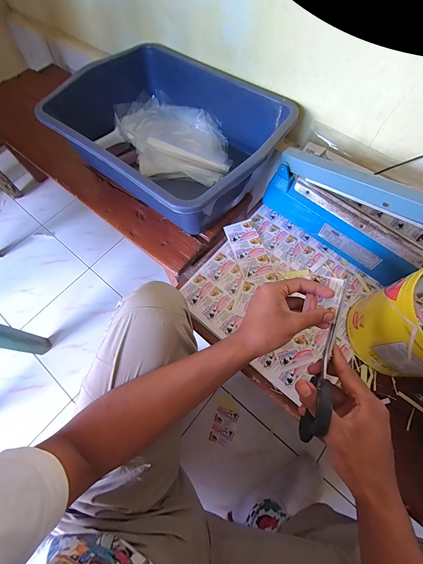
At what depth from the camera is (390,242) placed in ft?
1.41

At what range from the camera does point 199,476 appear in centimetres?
61.4

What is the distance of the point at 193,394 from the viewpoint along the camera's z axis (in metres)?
0.30

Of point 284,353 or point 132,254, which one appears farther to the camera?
point 132,254

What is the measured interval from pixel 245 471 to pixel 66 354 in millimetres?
615

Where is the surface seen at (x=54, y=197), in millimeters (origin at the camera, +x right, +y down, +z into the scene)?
(-636, -343, 983)

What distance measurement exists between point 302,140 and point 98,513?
781 millimetres

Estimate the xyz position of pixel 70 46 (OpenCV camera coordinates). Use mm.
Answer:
(-482, -806, 828)

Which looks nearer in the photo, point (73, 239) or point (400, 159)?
point (400, 159)

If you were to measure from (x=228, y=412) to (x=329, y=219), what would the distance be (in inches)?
21.85

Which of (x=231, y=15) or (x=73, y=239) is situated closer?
(x=231, y=15)

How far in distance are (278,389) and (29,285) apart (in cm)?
88.7

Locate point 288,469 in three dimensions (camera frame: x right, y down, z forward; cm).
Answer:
(19.0, 46.2, 59.7)

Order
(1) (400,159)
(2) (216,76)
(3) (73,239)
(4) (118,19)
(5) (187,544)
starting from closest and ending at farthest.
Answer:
(5) (187,544) → (1) (400,159) → (2) (216,76) → (4) (118,19) → (3) (73,239)

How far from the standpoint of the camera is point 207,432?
2.139 feet

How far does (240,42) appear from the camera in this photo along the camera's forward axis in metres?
0.52

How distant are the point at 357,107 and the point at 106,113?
0.61 meters

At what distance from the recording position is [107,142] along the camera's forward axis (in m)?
0.61

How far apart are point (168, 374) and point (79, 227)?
83.8 cm

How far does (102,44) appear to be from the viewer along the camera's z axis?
762 mm

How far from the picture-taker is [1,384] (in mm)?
725

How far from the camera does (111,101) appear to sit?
0.65m

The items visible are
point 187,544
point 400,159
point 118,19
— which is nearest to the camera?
point 187,544
